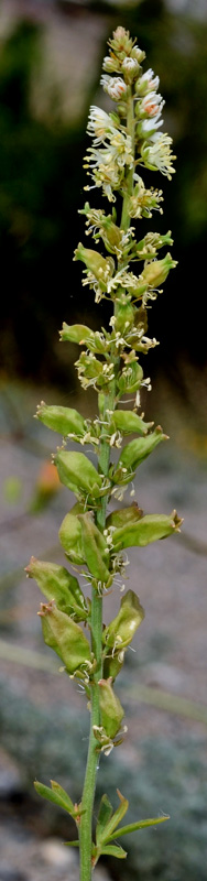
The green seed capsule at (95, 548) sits 24.8 cm from the camera.
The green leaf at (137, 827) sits 25.8 cm from the camera.
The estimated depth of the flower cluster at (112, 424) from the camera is 24.3 cm.
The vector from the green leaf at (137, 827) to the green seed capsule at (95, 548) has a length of 4.8 cm.
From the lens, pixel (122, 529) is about 25.1 cm away.
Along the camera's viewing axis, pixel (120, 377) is 24.5 cm out.
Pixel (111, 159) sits 23.7 cm from the camera.
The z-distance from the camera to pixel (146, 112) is 24.1 cm.
